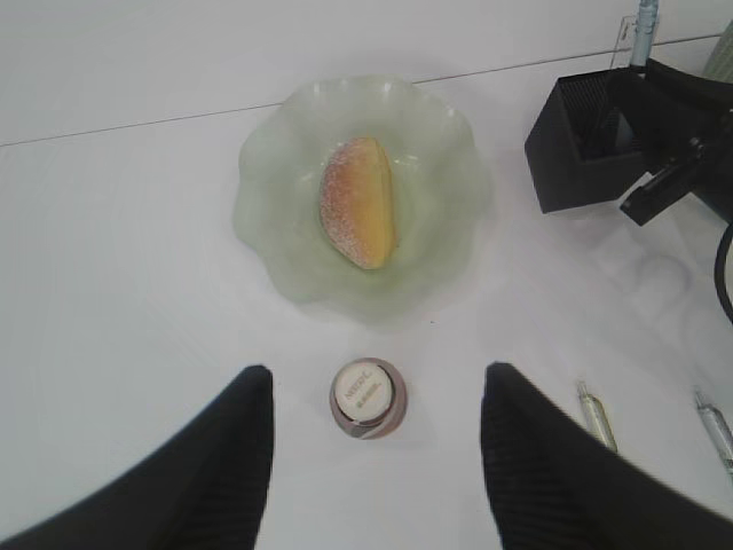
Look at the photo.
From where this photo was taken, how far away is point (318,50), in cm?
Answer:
58.3 cm
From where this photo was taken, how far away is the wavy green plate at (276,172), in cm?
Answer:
50.8 cm
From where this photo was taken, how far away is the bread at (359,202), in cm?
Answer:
46.2 cm
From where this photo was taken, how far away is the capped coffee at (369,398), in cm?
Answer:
31.7 cm
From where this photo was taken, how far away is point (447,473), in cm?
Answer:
45.9 cm
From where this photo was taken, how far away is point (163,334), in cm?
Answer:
50.3 cm
